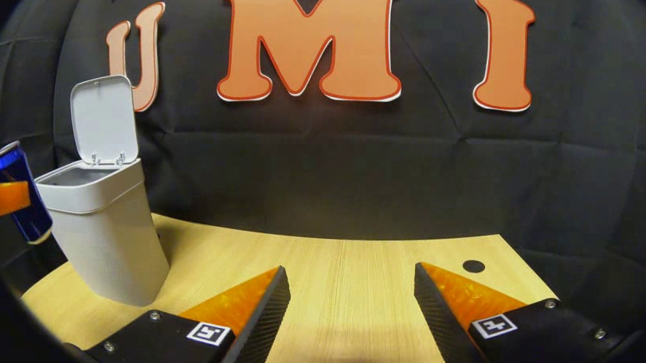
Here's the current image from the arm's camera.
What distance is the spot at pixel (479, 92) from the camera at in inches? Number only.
16.2
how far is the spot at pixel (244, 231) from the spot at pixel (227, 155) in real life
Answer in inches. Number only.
9.0
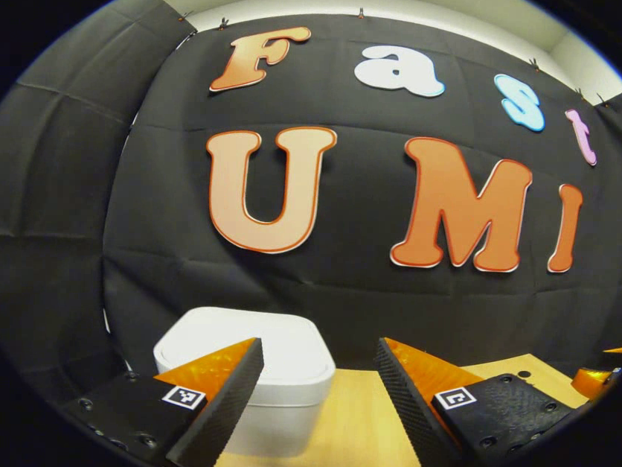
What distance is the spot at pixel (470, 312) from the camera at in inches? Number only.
19.2
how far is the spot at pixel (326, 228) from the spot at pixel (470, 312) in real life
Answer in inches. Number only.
18.2
